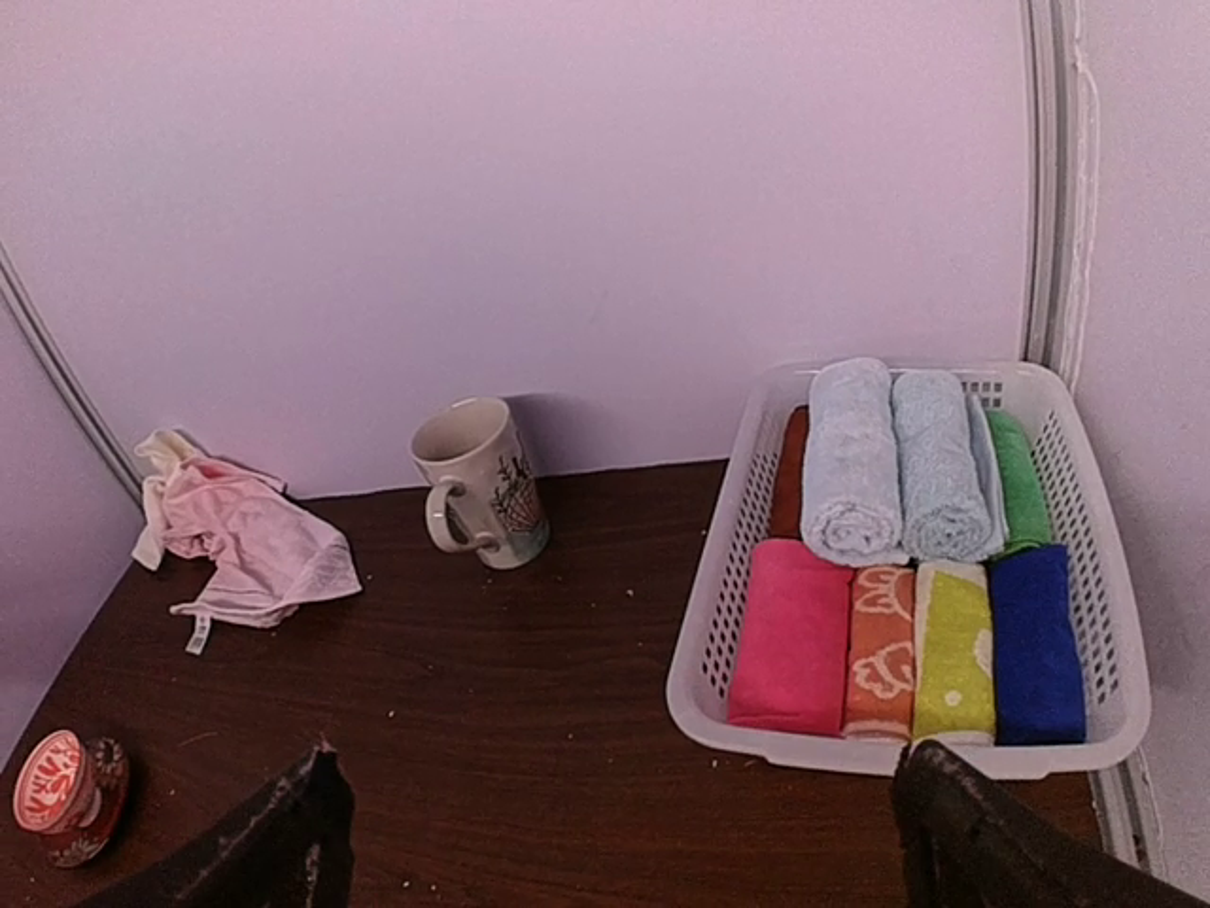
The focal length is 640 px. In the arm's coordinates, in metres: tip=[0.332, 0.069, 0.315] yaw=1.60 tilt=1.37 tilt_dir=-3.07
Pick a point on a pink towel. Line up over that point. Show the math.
Pink towel: pixel (787, 685)
Where the gripper would land: below the picture
Offset right in the picture: about 0.040 m
Offset up in the picture: about 0.156 m
Picture right, in the arm's axes = (cos(yaw), sin(yaw)) = (cos(1.60), sin(1.60)) = (-0.029, 1.000)
Picture up, in the arm's axes = (-sin(yaw), cos(yaw)) = (-1.000, -0.029)
Move = offset right * picture right + offset up * picture up = 0.040 * (-0.029, 1.000) + 0.156 * (-1.000, -0.029) = (-0.157, 0.035) m
New position = tip + move = (0.332, 0.069) + (-0.157, 0.035) = (0.175, 0.104) m
Length of the move = sqrt((-0.157)^2 + 0.035^2) = 0.161 m
Lined up already (within 0.02 m)? 0.161 >= 0.02, so no
